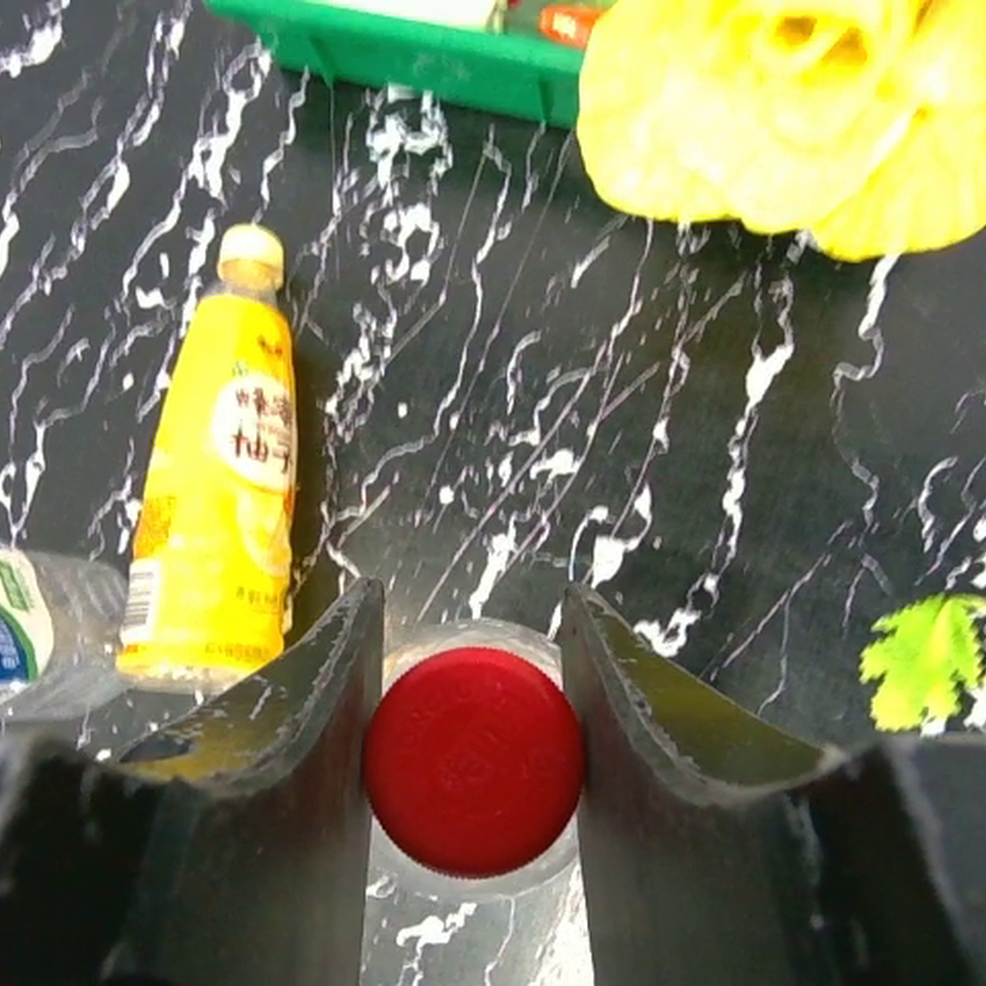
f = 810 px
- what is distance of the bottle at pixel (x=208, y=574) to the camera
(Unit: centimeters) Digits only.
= 32.4
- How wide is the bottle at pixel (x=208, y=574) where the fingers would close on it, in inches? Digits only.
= 2.3
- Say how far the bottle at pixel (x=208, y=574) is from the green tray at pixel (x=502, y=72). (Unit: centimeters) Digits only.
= 26.6
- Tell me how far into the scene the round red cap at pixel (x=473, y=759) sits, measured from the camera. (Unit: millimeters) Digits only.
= 111
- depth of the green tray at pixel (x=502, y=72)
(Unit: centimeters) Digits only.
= 37.8
